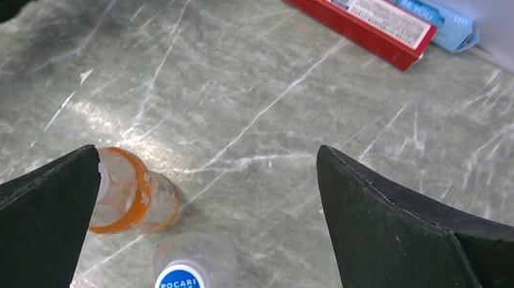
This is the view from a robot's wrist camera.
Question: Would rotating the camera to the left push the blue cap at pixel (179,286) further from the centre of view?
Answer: no

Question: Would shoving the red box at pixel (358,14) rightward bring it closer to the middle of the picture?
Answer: no

